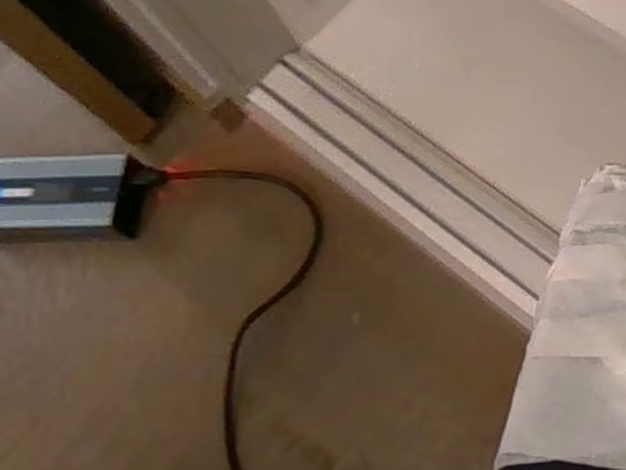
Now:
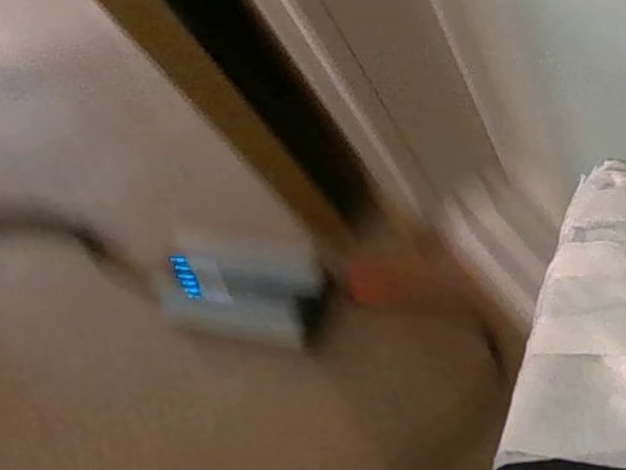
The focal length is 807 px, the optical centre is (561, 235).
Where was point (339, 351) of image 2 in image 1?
[160, 237]
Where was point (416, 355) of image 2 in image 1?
[237, 229]
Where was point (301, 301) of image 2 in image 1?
[114, 198]
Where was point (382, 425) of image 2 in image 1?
[214, 297]
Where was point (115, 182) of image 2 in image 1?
out of view
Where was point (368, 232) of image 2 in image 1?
[172, 121]
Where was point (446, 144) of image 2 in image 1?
[224, 12]
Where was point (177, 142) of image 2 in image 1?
out of view
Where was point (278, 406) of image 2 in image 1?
[108, 299]
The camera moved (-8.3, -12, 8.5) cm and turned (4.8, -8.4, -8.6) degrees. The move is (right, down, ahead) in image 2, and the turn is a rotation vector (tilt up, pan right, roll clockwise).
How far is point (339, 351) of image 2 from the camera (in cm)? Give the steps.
Match in image 1: (160, 237)
Lens distortion: small
Corrected for the turn = (160, 237) rotated by (-4.8, 8.4, 8.6) degrees = (297, 254)
Shift in y = 254 - 351 = -97 px
Pixels from centre = 254 - 235 = 19 px
Depth = (focal length * move down - pixels from centre * move ahead) / shift = (807 * (-12) - 19 * 8.5) / (-97) = (-9684 - 161.5) / (-97) = -9845.5 / (-97) = 101.5 cm
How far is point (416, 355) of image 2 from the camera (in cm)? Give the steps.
Match in image 1: (237, 229)
Lens distortion: small
Corrected for the turn = (237, 229) rotated by (-4.8, 8.4, 8.6) degrees = (366, 258)
Shift in y = 258 - 355 = -97 px
Pixels from centre = 258 - 235 = 23 px
Depth = (focal length * move down - pixels from centre * move ahead) / shift = (807 * (-12) - 23 * 8.5) / (-97) = (-9684 - 195.5) / (-97) = -9879.5 / (-97) = 101.9 cm
